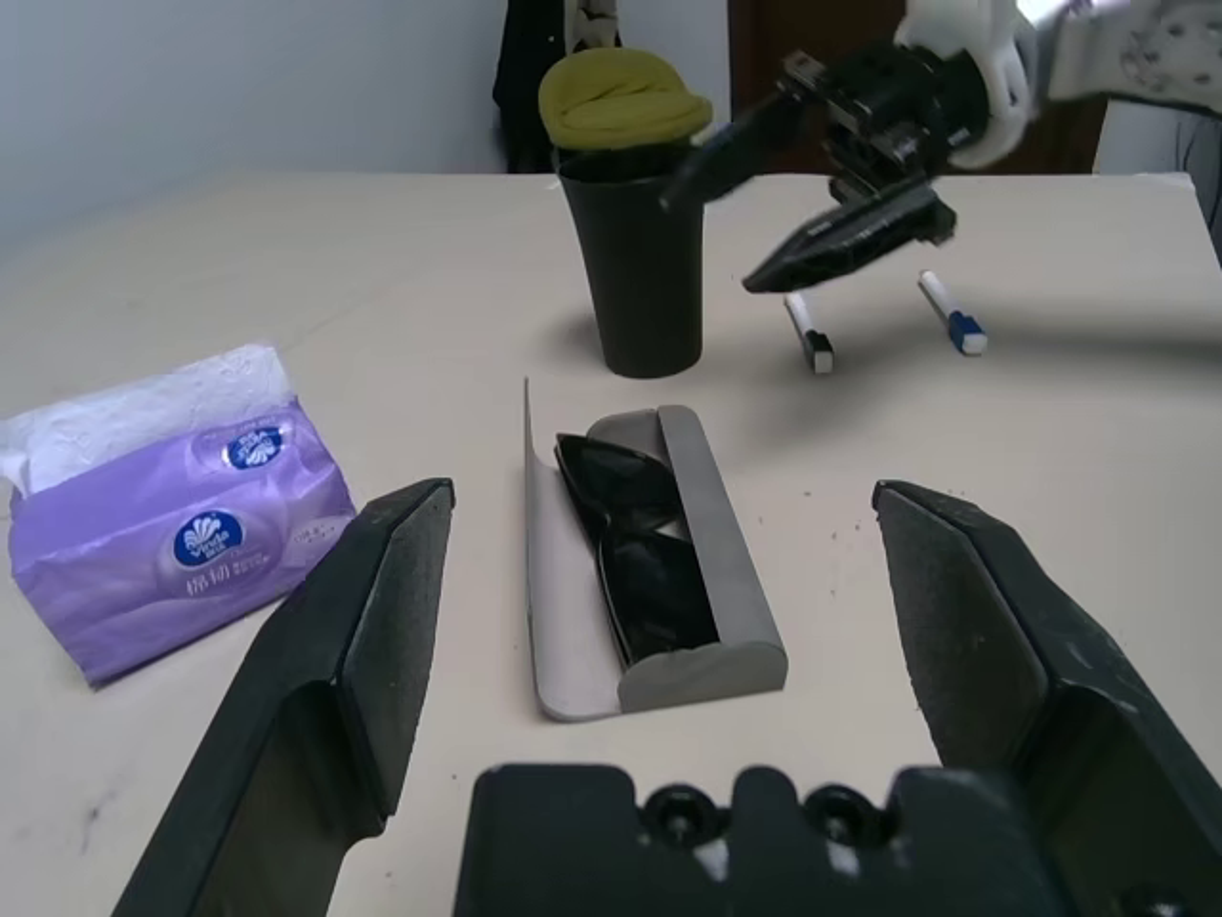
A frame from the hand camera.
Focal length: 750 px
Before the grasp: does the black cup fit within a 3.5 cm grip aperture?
No.
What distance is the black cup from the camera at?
About 38.4 cm.
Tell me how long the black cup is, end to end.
Looks like 12.7 cm.
